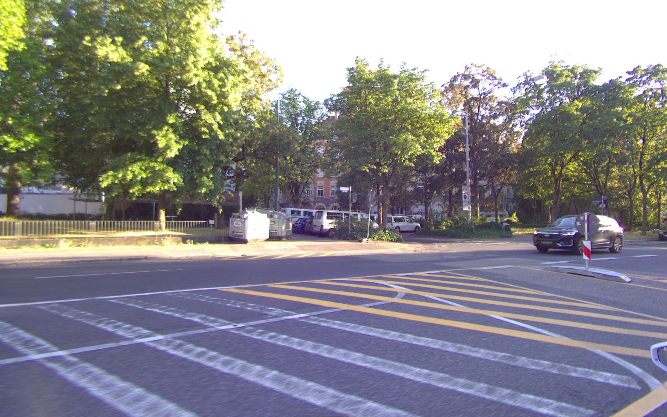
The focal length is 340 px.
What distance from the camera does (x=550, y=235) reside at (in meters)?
15.1

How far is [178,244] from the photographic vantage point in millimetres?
16044

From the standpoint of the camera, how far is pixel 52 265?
10309 mm

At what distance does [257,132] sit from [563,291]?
18.5m

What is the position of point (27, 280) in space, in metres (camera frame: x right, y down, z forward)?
(-6.84, 1.48, 7.59)

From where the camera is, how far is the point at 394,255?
13169mm

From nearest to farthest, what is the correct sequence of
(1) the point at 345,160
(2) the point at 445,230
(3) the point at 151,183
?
(3) the point at 151,183, (1) the point at 345,160, (2) the point at 445,230

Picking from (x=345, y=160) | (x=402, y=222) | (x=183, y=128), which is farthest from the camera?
(x=402, y=222)

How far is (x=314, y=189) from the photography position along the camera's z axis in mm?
64936

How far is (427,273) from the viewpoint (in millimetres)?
8352

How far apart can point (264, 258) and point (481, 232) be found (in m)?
20.8

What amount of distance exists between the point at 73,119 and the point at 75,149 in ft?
6.31

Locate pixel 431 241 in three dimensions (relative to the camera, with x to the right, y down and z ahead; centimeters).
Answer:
(586, 180, 2100)

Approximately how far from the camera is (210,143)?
708 inches

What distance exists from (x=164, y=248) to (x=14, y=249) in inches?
209

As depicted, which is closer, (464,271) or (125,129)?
(464,271)

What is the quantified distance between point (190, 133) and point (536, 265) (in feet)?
54.3

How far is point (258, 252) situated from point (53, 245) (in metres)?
8.68

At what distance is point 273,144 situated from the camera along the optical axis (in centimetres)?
2486

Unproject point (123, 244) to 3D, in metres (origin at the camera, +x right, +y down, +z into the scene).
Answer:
(-9.48, 1.45, 15.27)

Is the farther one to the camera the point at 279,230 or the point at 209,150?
the point at 279,230

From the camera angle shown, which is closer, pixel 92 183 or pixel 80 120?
pixel 92 183

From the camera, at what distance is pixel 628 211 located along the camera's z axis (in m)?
39.6
